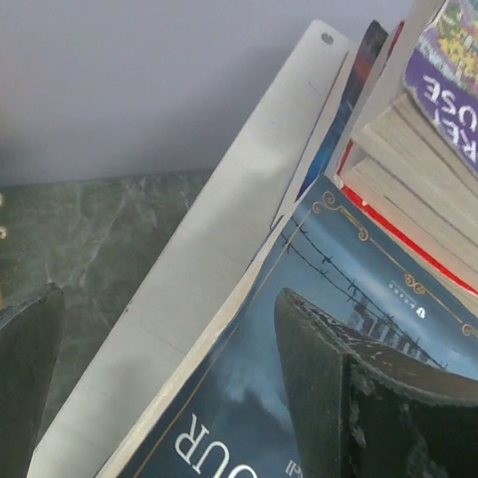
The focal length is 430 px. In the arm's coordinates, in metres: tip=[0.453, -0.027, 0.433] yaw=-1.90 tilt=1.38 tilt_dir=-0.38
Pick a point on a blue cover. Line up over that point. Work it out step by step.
Blue cover: pixel (335, 259)
Spot straight below the gripper: (130, 345)
Error right in the picture: about 0.081 m
Error up in the picture: about 0.031 m
Picture right, in the arm's axes = (cos(yaw), sin(yaw)) = (cos(-1.90), sin(-1.90)) = (-0.323, -0.946)
Picture up, in the arm's axes = (-sin(yaw), cos(yaw)) = (0.946, -0.323)
Move = error right * picture right + error up * picture up = 0.081 * (-0.323, -0.946) + 0.031 * (0.946, -0.323) = (0.003, -0.087) m
Goal = tip + move = (0.453, -0.027) + (0.003, -0.087) = (0.456, -0.114) m
Length of the move = sqrt(0.003^2 + (-0.087)^2) = 0.087 m
Lined up to begin with (within 0.02 m)? 0.087 >= 0.02, so no
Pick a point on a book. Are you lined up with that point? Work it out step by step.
Book: pixel (464, 184)
Spot straight below the gripper: (130, 345)
Error right in the picture: about 0.135 m
Error up in the picture: about 0.062 m
Picture right, in the arm's axes = (cos(yaw), sin(yaw)) = (cos(-1.90), sin(-1.90)) = (-0.323, -0.946)
Picture up, in the arm's axes = (-sin(yaw), cos(yaw)) = (0.946, -0.323)
Move = error right * picture right + error up * picture up = 0.135 * (-0.323, -0.946) + 0.062 * (0.946, -0.323) = (0.015, -0.148) m
Goal = tip + move = (0.453, -0.027) + (0.015, -0.148) = (0.468, -0.175) m
Length of the move = sqrt(0.015^2 + (-0.148)^2) = 0.149 m
Lined up (within 0.02 m)? 0.149 >= 0.02, so no
